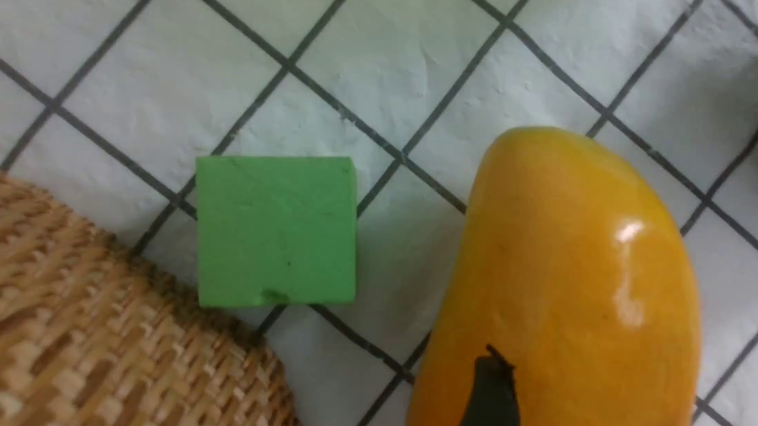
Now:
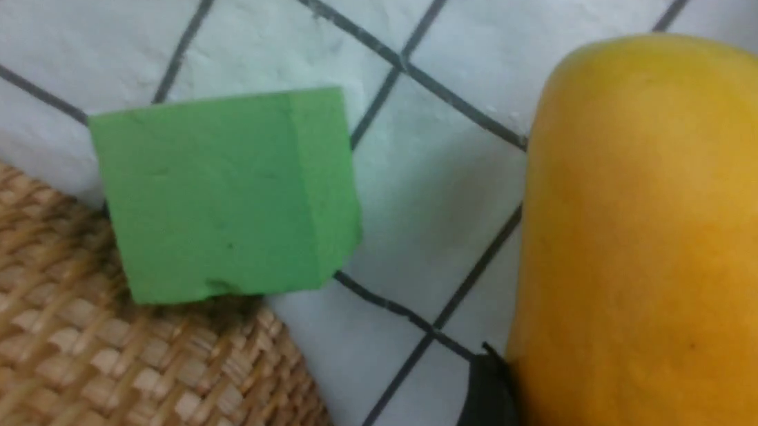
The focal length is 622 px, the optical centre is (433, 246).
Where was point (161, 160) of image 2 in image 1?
[248, 196]
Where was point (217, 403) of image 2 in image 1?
[257, 398]
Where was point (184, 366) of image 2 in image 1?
[231, 366]
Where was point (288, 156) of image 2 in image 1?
[343, 202]
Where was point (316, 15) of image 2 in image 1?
[343, 117]
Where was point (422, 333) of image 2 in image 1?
[393, 373]
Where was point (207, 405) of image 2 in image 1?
[249, 399]
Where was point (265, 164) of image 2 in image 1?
[326, 206]
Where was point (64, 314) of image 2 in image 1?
[141, 312]
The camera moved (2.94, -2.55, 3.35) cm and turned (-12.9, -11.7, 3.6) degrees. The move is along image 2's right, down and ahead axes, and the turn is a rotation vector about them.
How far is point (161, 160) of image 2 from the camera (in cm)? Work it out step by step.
Same point in image 1: (248, 196)
Lens distortion: small
Corrected for the turn = (248, 196) rotated by (12.9, 11.7, -3.6) degrees = (368, 63)
Parallax in x = 368 - 161 = 207 px
Pixels from centre = 368 - 433 = -65 px
Depth = (focal length * move right - pixels from centre * move ahead) / parallax = (622 * 2.94 - (-65) * 3.35) / 207 = (1828.68 - (-217.75)) / 207 = 2046.43 / 207 = 9.9 cm
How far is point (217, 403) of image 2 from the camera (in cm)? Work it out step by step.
Same point in image 1: (257, 398)
Lens distortion: small
Corrected for the turn = (257, 398) rotated by (12.9, 11.7, -3.6) degrees = (397, 258)
Parallax in x = 397 - 217 = 180 px
Pixels from centre = 397 - 433 = -36 px
Depth = (focal length * move right - pixels from centre * move ahead) / parallax = (622 * 2.94 - (-36) * 3.35) / 180 = (1828.68 - (-120.6)) / 180 = 1949.28 / 180 = 10.8 cm
